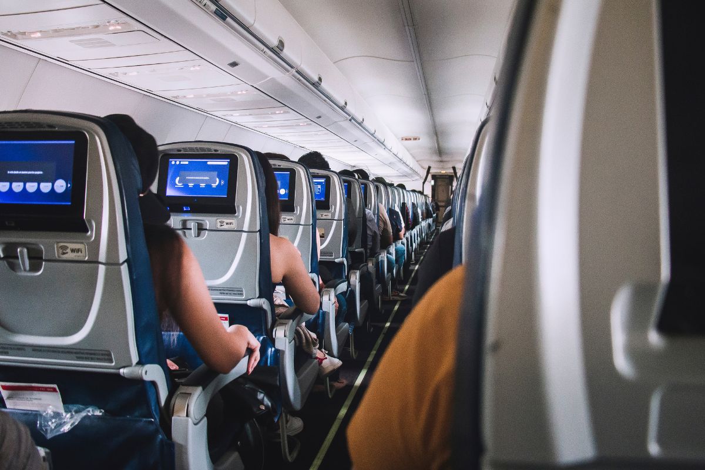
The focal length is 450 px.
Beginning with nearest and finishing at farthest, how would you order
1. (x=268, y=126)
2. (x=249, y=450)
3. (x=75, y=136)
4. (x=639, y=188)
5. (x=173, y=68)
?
(x=639, y=188), (x=75, y=136), (x=249, y=450), (x=173, y=68), (x=268, y=126)

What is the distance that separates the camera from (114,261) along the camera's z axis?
4.34ft

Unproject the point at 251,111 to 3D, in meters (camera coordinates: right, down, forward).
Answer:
(-1.71, -2.09, 7.68)

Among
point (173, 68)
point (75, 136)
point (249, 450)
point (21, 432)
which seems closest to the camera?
point (21, 432)

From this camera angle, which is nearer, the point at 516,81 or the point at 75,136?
the point at 516,81

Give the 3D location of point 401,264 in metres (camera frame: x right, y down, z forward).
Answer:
(0.92, 0.55, 8.56)

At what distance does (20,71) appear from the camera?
4352 mm

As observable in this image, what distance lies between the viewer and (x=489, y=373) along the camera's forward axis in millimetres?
487

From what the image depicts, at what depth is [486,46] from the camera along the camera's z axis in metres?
7.02

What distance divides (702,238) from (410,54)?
7.48m

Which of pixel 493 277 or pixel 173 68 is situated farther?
pixel 173 68

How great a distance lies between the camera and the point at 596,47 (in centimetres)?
48

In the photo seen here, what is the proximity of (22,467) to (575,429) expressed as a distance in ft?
3.87

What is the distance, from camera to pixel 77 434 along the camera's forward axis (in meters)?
1.48

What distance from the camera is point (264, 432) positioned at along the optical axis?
3049mm

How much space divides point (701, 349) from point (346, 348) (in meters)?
4.85

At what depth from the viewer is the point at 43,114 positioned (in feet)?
4.39

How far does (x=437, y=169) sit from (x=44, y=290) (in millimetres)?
28179

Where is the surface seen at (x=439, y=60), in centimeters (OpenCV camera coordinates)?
(148, -296, 769)

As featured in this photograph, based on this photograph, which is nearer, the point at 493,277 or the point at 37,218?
the point at 493,277

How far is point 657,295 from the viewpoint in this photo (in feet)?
1.57

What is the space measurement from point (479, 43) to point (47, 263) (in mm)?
6909

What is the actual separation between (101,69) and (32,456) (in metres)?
4.91
